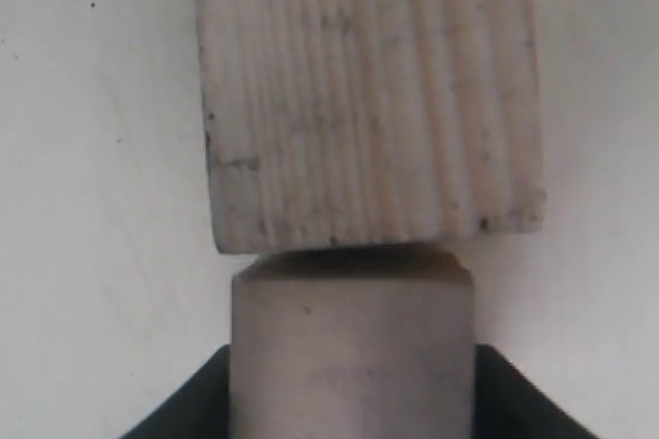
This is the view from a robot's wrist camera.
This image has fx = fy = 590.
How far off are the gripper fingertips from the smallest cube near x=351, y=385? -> It measures 1.2 in.
